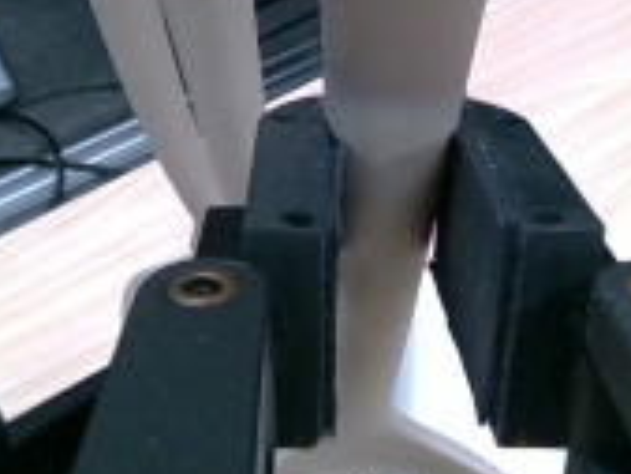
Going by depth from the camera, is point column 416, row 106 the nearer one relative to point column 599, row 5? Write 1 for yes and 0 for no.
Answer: 1
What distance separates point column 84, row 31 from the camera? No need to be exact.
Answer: 1555 mm
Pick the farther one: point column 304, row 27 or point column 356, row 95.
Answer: point column 304, row 27
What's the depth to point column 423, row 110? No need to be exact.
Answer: 94 mm
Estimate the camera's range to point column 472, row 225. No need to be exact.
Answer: 92 mm
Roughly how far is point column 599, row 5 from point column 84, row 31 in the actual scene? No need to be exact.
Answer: 1210 mm
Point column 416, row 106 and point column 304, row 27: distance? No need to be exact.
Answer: 1488 mm
